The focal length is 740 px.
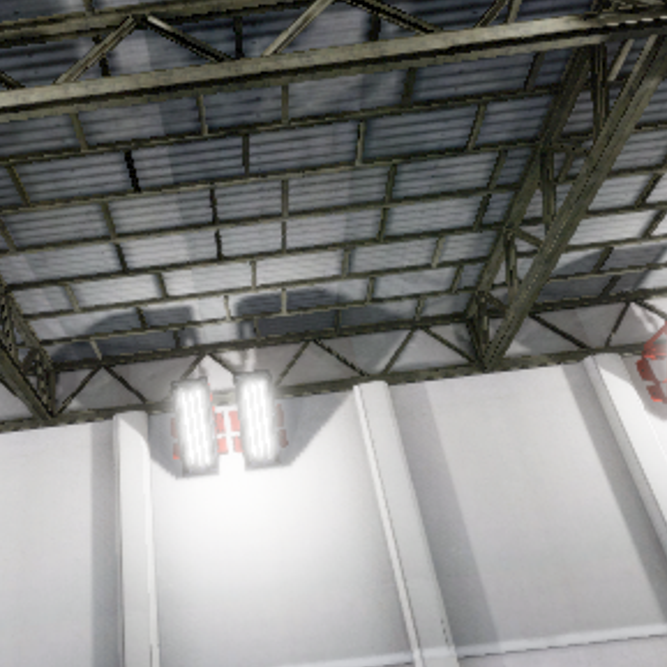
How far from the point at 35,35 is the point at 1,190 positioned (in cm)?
273

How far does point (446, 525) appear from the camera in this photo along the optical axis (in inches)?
488

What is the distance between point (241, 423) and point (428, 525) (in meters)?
3.19

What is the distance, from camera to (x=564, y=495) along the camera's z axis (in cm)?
1276

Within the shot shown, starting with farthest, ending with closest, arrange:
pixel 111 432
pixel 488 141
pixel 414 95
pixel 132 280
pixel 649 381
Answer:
pixel 649 381 > pixel 111 432 > pixel 132 280 > pixel 488 141 > pixel 414 95

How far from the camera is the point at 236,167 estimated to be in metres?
9.07

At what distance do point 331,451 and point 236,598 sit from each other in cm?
267

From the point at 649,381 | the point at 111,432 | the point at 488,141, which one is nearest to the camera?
the point at 488,141

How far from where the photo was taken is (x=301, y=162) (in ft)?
30.4

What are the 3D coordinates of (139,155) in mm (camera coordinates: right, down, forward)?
(-2354, -2164, 8492)

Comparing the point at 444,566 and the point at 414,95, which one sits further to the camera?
the point at 444,566

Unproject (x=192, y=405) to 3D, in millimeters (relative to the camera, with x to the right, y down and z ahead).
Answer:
(-2296, 1076, 11869)

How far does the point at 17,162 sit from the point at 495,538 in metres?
8.88

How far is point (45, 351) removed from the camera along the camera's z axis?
12483 millimetres

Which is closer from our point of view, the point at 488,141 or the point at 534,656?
the point at 488,141

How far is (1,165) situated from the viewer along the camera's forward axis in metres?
8.01

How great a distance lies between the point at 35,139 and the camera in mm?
7859

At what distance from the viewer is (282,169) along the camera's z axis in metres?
9.30

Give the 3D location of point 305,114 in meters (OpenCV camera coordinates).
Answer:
(-0.34, -2.60, 8.46)

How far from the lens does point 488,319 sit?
43.8 ft

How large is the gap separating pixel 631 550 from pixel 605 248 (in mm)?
4496

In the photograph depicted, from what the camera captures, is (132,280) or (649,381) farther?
(649,381)

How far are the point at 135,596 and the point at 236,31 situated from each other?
833 cm
